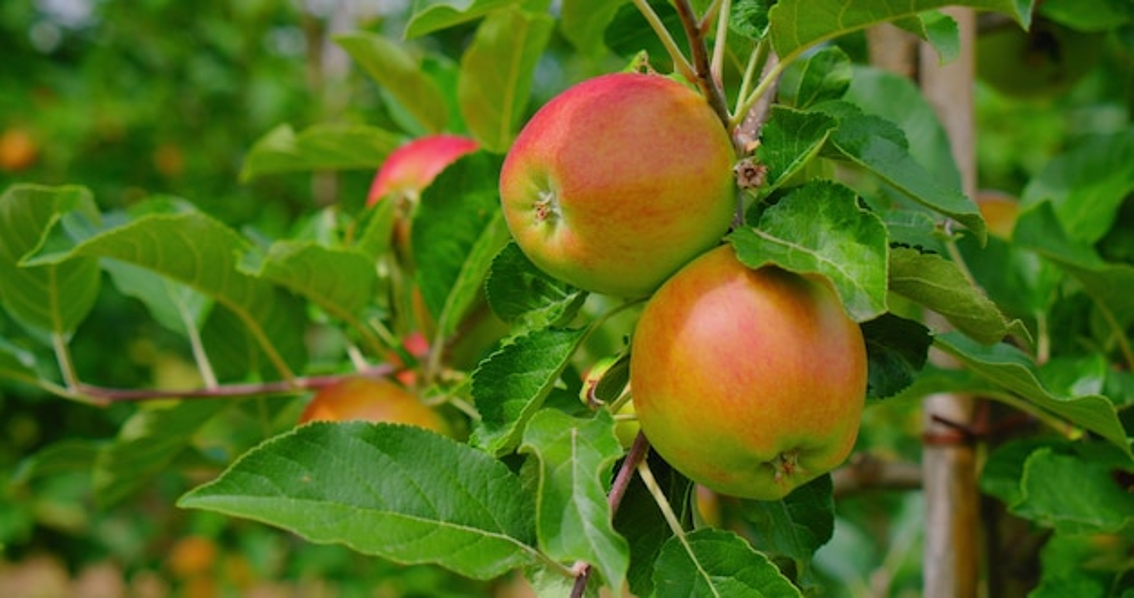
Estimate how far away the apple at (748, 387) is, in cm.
77.2
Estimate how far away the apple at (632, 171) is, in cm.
78.6
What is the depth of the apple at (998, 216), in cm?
116.8
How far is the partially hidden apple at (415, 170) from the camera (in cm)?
103.9
